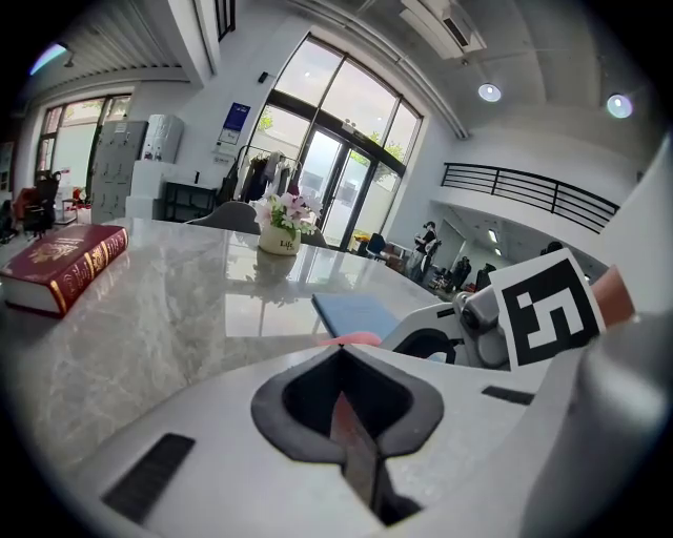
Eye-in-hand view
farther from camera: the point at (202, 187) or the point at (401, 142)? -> The point at (401, 142).
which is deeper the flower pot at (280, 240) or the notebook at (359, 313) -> The flower pot.
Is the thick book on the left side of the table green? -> No, the thick book on the left is dark red with gold decoration.
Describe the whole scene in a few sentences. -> A gripper is held over a shiny grey marble-look table with a thick book, a pot of flowers and a flat blue item on it. Behind the table is a bright, high-ceilinged room with large windows, glass doors, a clothes rack and grey lockers. A balcony with a black railing is on the right.
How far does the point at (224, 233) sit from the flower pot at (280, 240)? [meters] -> 0.213 m.
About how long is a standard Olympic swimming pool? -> 50 metres
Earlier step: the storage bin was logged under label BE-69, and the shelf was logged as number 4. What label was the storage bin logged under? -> BE-69
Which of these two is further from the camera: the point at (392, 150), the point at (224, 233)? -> The point at (392, 150).
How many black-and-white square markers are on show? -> Just one
